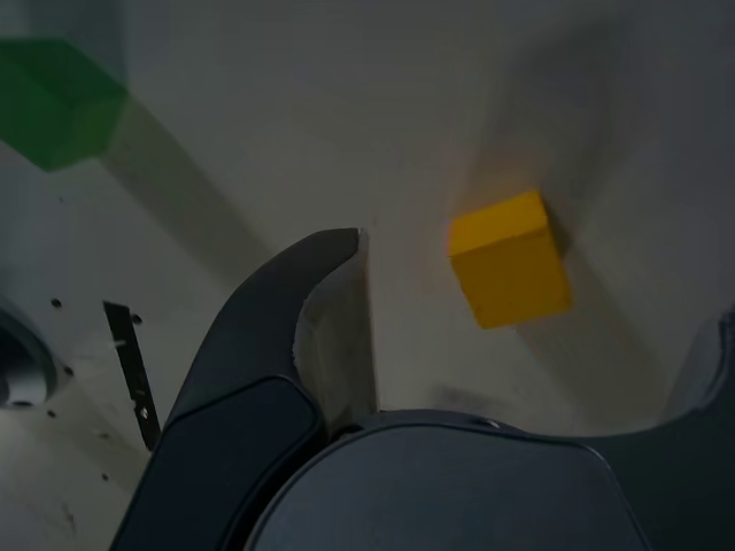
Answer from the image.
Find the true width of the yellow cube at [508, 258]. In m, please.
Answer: 0.041 metres
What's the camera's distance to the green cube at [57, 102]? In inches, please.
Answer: 7.6 inches
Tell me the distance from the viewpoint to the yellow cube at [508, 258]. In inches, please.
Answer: 7.0 inches
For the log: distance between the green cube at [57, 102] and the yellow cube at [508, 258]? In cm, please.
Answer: 20.3 centimetres
